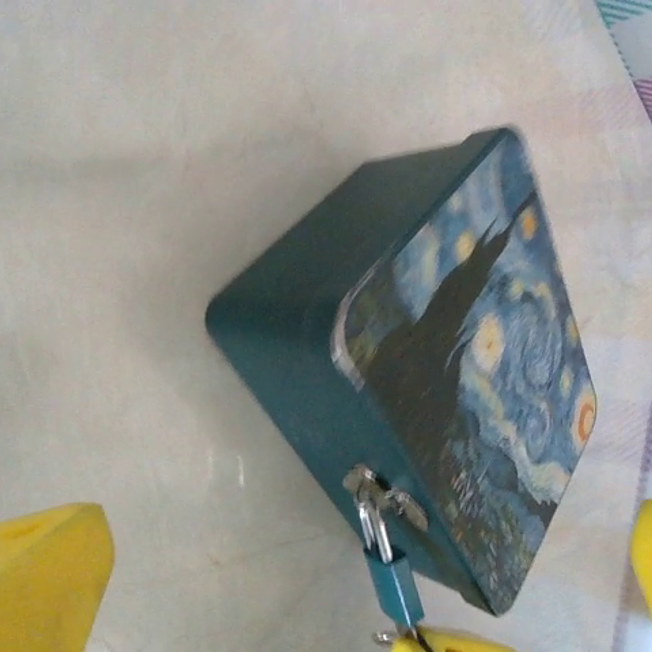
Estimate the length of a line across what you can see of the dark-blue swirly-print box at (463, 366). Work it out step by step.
Physical size ~ 14.3 cm
Edge pixels: (314, 476), (565, 291)
Size in pixels = sqrt((565 - 314)**2 + (476 - 291)**2) = 312 px
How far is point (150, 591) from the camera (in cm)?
19.0
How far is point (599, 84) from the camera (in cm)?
46.1
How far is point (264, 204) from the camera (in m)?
0.215
